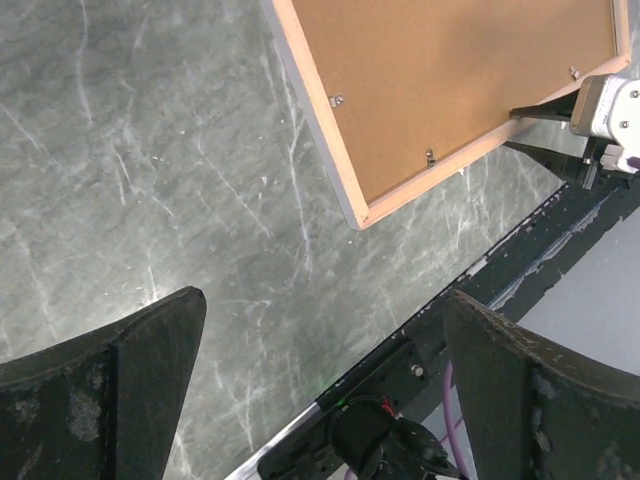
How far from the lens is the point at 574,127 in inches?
12.42

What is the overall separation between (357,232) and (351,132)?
0.306 feet

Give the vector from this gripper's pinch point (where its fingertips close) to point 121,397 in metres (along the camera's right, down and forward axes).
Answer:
(-0.044, 0.015, -0.055)

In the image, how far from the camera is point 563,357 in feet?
0.274

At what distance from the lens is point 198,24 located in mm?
307

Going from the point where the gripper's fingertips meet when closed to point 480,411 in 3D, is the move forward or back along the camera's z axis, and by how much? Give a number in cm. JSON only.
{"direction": "back", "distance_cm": 4.3}

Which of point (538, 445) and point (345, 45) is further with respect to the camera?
point (345, 45)

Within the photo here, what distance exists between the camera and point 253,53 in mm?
329

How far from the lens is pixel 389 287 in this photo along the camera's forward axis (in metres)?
0.439

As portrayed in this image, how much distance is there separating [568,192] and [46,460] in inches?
23.77

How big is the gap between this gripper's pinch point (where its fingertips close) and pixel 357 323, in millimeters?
289

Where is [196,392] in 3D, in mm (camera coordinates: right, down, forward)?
(-103, 128, 365)

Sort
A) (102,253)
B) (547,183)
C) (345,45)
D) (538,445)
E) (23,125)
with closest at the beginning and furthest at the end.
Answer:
(538,445) < (23,125) < (102,253) < (345,45) < (547,183)

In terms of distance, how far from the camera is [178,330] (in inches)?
4.97

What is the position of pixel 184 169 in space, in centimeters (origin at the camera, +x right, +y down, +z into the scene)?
(-10.0, -5.2, 32.4)

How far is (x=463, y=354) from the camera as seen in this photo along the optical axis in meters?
0.122

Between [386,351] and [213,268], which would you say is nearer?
[213,268]

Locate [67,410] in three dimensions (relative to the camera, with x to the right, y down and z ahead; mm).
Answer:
(-44, 30, 76)

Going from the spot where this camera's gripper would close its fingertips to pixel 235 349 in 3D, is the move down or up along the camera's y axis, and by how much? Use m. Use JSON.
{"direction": "down", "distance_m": 0.076}

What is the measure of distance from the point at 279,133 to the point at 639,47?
0.529m

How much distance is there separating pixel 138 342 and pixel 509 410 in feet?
0.275

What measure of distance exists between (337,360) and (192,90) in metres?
0.276

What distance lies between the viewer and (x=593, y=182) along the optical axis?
0.345 m

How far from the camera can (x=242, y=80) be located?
329 mm

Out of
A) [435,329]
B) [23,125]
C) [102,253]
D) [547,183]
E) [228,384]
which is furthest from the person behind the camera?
[547,183]

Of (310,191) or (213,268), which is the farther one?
(310,191)

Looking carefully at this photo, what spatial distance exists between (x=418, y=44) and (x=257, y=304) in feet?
0.888
